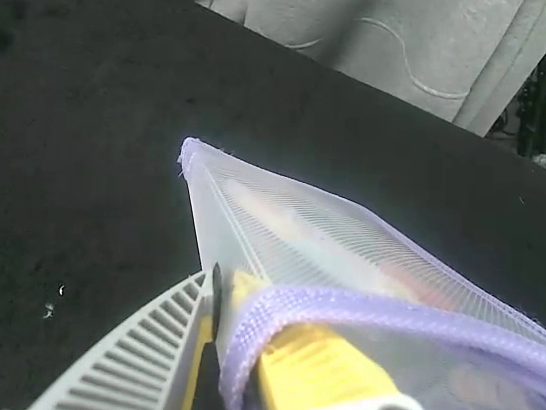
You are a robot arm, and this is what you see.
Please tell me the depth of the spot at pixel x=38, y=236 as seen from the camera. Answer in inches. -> 12in.
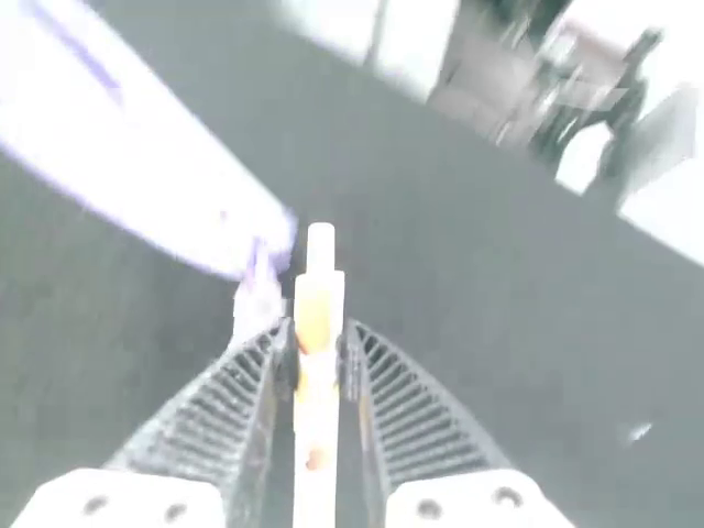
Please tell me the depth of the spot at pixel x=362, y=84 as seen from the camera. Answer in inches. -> 15in.
